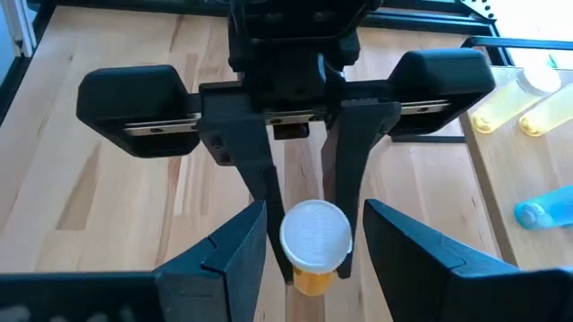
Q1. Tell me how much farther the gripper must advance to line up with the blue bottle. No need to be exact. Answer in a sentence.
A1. In the pointing direction, the distance still to close between the jaws and the blue bottle is 0.08 meters.

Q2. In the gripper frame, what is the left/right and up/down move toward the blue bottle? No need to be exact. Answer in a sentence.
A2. Aligning the claw with the blue bottle in the gripper's frame takes 0.17 meters to the right and 0.05 meters down.

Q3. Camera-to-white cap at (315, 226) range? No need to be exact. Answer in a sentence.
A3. The camera depth at the white cap at (315, 226) is 0.10 meters.

